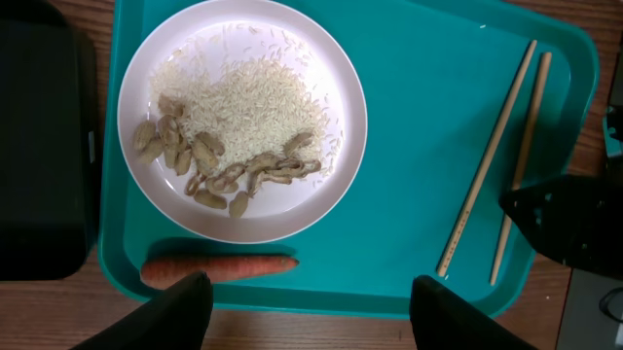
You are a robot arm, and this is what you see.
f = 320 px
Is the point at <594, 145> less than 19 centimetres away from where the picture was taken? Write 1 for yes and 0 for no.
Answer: 0
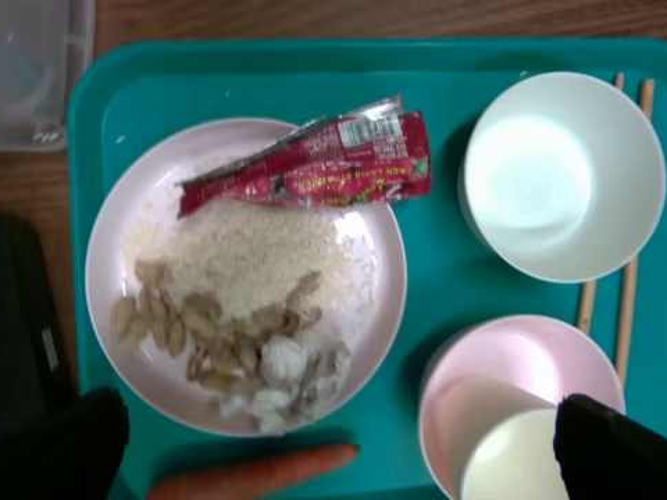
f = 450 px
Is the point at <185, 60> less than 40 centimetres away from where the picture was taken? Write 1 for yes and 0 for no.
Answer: 1
